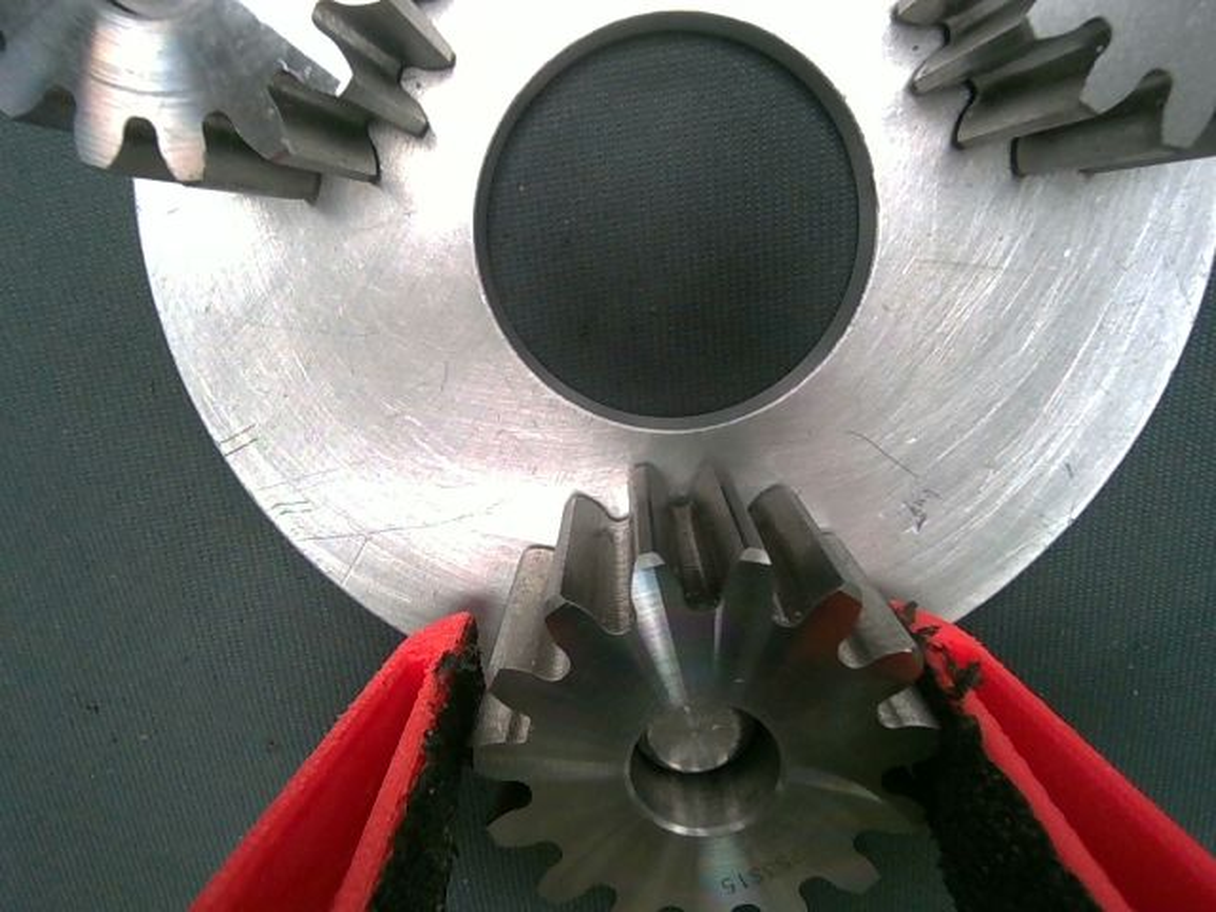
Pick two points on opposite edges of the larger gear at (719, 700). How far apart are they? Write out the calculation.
Real size ≈ 4.6 cm
Edge pixels: (492, 662), (933, 736)
Apparent size = √((933 - 492)² + (736 - 662)²) = 447 px
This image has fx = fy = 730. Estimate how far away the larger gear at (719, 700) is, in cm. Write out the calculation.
Depth = focal length × real size / apparent size = 730 × 4.6 / 447 = 7.5 cm
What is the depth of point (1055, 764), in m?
0.068
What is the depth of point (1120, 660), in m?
0.112
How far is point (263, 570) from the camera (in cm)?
11.0
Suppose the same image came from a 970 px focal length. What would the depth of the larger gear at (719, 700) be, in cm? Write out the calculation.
Depth = focal length × real size / apparent size = 970 × 4.6 / 447 = 10.0 cm
